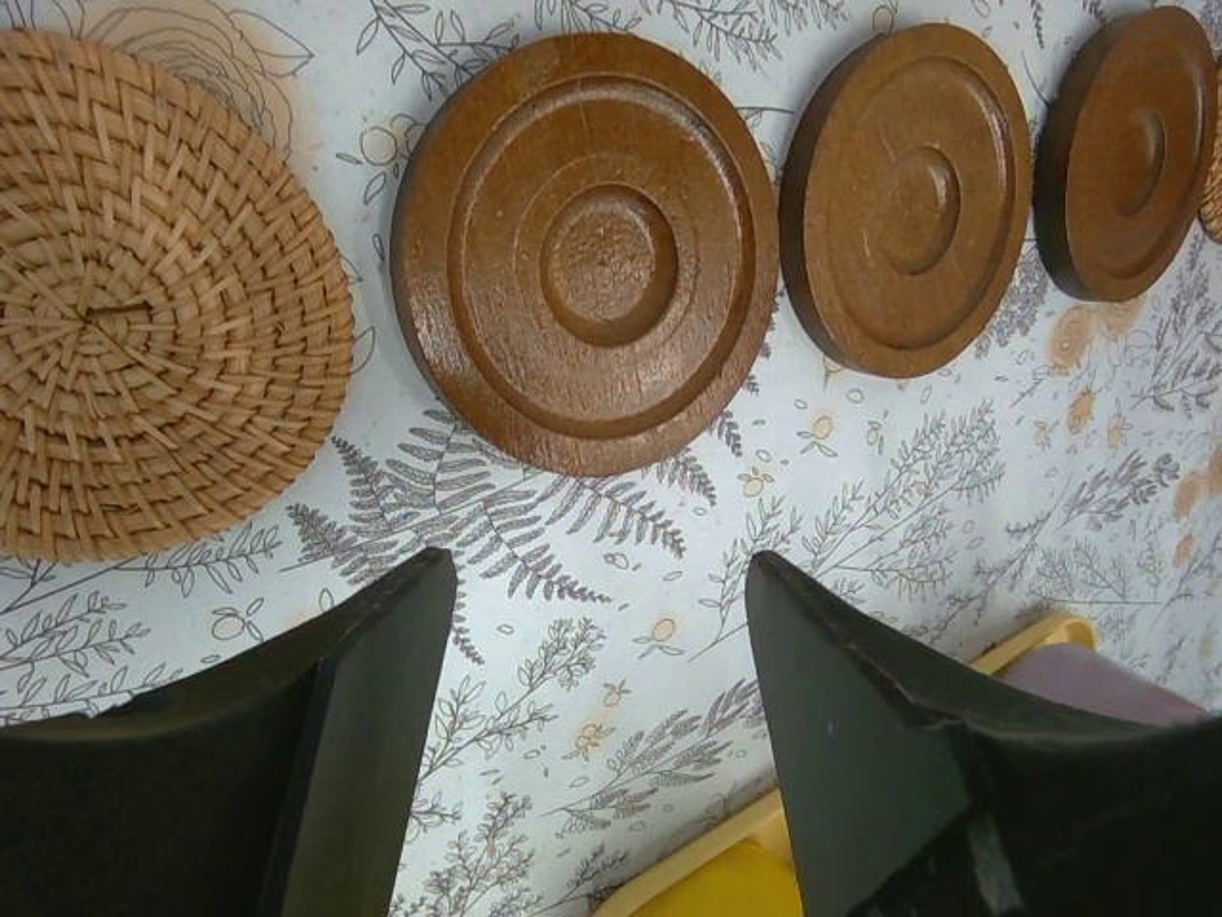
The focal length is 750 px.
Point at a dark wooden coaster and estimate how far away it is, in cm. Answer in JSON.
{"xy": [583, 239], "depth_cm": 18.9}
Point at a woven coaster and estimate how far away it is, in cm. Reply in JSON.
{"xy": [176, 325], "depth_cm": 14.8}
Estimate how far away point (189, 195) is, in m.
0.144
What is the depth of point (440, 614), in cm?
14.2
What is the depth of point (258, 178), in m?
0.148
